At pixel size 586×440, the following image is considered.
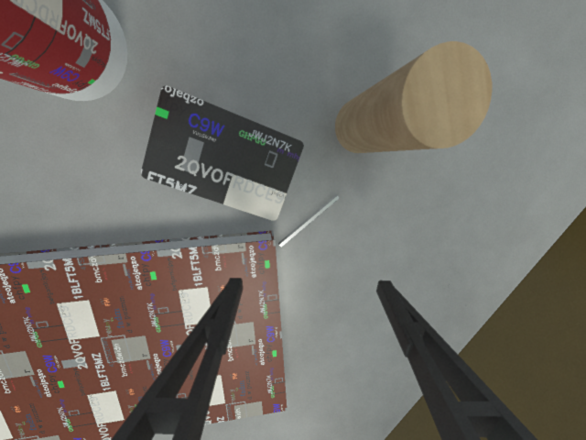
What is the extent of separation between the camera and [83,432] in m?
0.157

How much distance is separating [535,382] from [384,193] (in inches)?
19.41

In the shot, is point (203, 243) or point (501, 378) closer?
point (203, 243)

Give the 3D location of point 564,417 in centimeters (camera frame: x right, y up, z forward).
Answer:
(39.5, -28.7, 35.1)

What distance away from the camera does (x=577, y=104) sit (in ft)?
0.557

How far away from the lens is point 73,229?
14.6 cm

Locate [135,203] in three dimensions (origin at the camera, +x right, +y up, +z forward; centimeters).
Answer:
(-9.6, 1.0, 14.7)

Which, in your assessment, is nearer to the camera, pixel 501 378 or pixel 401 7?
pixel 401 7

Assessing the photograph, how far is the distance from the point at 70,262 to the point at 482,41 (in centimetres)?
27.6

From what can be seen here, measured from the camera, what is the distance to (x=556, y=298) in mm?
427

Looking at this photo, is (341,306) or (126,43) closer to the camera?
(126,43)

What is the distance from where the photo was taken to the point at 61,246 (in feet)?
0.483

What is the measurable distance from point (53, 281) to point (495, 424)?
19.9 cm

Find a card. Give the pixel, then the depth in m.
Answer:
[219,155], 0.146 m

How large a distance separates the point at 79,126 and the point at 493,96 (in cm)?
25.5

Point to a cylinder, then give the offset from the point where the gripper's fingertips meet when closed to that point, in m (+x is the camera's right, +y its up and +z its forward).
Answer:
(420, 104), offset (0.035, 0.070, -0.034)

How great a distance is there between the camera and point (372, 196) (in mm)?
166

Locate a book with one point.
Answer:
(129, 330)

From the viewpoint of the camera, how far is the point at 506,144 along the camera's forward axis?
0.558 feet

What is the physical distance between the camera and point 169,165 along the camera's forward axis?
0.143m
